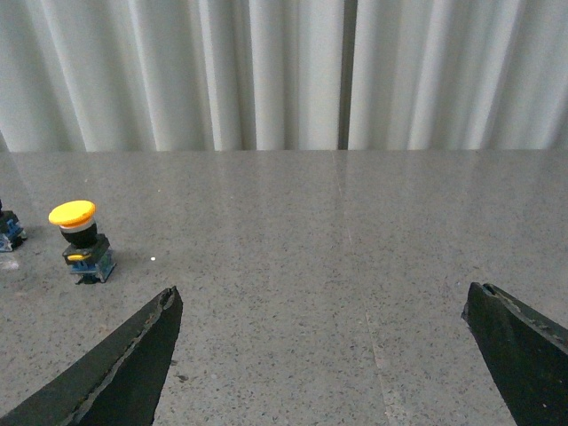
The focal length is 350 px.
The real-world distance between pixel [317, 175] and pixel [327, 222] is approximately 147 mm.
From where the picture was taken, pixel [317, 175] is about 582 mm away.
The camera depth at pixel [327, 222] is 455 mm.
The real-world distance between pixel [59, 194] and pixel [89, 197] is approximately 52 mm.
Pixel [201, 209] lies at roughly 488 mm from the camera.
